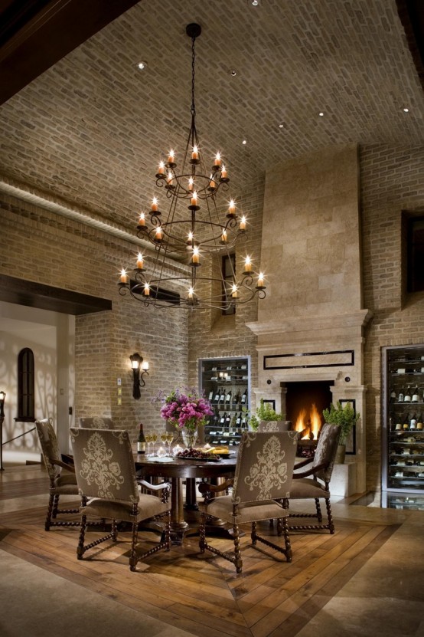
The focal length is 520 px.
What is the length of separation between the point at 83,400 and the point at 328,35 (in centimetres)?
662

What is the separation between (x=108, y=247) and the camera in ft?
29.1

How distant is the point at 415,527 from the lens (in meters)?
5.15

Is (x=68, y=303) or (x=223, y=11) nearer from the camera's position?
(x=223, y=11)

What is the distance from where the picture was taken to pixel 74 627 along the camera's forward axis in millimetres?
2895

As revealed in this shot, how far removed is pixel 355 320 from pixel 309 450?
85.2 inches

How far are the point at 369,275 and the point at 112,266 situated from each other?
4271mm

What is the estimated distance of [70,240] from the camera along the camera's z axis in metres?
8.20

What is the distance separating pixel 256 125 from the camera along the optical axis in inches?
306

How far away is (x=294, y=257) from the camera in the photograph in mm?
8664

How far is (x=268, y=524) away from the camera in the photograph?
204 inches

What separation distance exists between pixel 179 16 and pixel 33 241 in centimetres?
372

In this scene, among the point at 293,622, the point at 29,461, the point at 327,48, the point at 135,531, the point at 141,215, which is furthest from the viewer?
the point at 29,461

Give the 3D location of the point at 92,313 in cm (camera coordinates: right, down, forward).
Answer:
(-210, -8, 918)

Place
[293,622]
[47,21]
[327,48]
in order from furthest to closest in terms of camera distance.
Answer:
[327,48] > [293,622] > [47,21]

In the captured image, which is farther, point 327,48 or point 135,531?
point 327,48

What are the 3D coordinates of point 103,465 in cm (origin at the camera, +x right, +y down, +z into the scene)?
(-81, 110, 393)

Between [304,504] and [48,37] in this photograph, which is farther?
[304,504]

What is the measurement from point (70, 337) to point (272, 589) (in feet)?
23.4

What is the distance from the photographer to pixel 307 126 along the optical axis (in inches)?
311

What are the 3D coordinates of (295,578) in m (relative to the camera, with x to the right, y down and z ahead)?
(0.58, 1.81, 3.65)

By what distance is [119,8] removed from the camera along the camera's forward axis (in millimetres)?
2176

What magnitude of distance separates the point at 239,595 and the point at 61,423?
7151 millimetres
